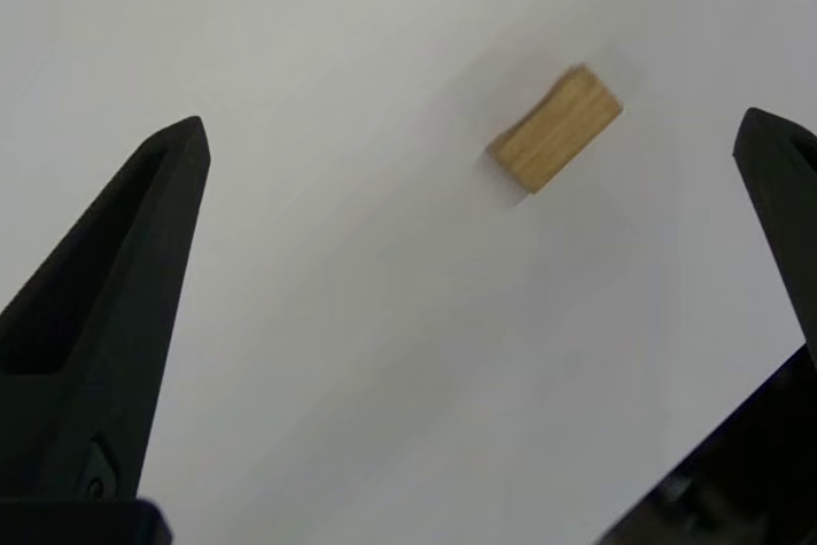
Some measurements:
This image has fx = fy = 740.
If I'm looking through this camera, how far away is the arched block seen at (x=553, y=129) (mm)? 340 mm
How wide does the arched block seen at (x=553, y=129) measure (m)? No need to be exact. 0.03 m
